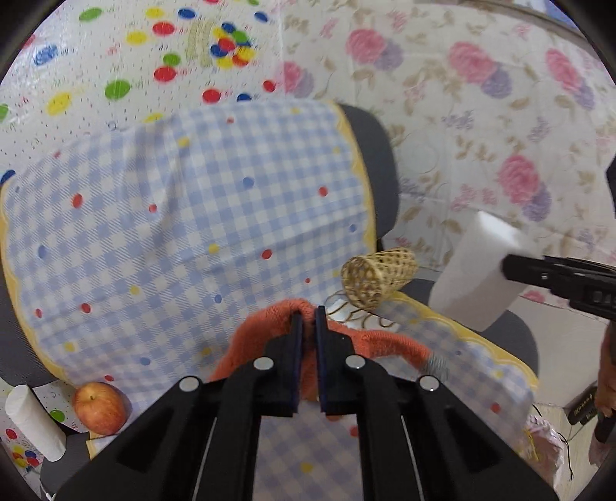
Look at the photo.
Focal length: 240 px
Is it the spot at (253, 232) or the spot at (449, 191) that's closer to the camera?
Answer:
Going with the spot at (253, 232).
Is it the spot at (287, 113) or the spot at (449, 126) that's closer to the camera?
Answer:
Going with the spot at (287, 113).
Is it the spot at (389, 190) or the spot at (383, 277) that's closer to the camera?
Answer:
Going with the spot at (383, 277).
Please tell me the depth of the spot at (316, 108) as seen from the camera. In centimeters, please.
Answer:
I'd estimate 34.0 cm.
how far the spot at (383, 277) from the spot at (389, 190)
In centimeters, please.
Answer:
About 18.2 cm, straight-line.
